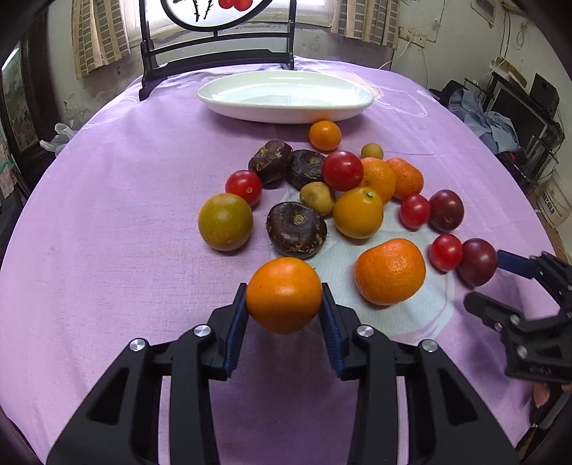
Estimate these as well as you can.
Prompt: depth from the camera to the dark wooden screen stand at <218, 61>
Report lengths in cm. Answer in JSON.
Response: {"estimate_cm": 37.8}

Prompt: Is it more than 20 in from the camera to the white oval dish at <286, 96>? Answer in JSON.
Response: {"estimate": false}

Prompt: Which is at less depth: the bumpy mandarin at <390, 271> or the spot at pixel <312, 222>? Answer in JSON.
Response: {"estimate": "bumpy mandarin at <390, 271>"}

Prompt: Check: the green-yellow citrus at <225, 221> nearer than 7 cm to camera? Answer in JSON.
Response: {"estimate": false}

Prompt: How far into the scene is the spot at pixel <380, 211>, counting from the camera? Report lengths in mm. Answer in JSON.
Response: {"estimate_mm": 138}

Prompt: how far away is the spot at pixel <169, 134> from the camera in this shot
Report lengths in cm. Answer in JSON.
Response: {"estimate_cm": 23.9}

